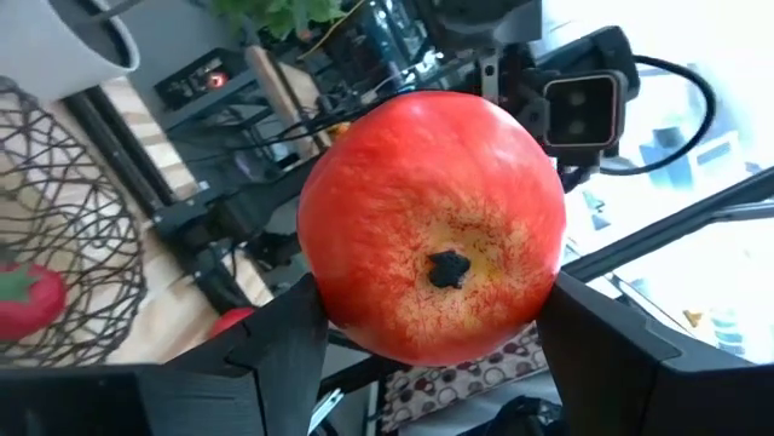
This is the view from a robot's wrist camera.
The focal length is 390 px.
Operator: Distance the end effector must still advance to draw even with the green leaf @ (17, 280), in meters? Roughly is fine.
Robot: 0.20 metres.
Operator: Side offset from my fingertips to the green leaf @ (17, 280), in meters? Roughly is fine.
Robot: 0.33 metres to the left.
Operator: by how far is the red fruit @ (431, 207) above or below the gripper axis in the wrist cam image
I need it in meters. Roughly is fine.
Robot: 0.03 metres up.
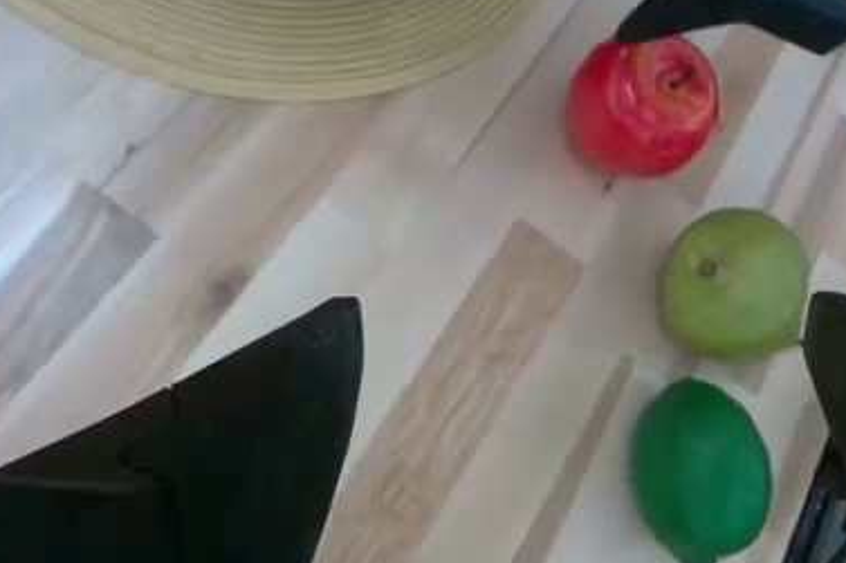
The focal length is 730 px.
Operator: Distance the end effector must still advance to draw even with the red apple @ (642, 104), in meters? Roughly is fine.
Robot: 0.26 metres.
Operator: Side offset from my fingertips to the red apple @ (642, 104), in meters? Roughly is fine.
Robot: 0.05 metres to the right.
